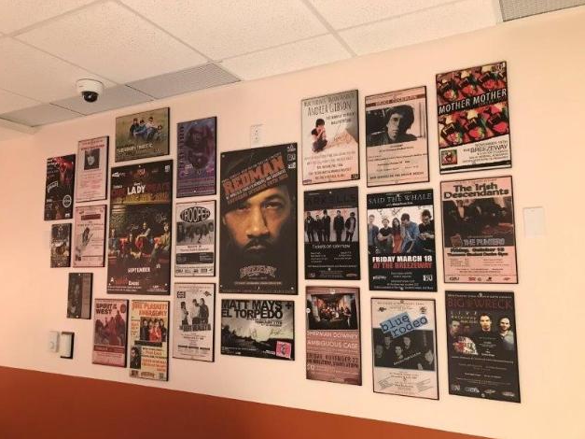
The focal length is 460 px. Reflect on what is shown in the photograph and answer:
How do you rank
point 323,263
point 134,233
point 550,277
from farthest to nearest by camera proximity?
1. point 134,233
2. point 323,263
3. point 550,277

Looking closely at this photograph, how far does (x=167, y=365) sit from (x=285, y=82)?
1877mm

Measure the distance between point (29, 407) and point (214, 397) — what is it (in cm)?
168

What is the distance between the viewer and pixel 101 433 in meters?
3.05

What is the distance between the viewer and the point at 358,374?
231 centimetres

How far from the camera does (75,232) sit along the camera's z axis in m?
3.35

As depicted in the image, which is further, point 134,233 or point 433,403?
point 134,233

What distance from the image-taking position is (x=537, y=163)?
205 cm

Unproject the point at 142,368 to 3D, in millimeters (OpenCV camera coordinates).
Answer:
(-967, 958, 2940)

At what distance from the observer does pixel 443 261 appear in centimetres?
219

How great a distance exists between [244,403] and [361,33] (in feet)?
6.78

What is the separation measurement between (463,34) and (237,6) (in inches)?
43.3

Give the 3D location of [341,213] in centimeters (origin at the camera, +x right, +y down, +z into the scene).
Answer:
(26, -3, 244)

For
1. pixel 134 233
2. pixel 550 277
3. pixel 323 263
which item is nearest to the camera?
pixel 550 277

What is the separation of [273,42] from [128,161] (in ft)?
4.77

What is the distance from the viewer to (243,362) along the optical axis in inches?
104

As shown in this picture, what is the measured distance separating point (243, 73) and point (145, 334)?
1.75m

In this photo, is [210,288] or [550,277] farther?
[210,288]

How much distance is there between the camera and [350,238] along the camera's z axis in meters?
2.41

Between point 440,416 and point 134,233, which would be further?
point 134,233

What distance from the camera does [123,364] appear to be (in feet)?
9.91

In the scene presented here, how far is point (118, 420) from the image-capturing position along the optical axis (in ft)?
9.86

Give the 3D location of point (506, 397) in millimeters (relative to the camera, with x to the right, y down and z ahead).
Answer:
(932, 776, 1997)
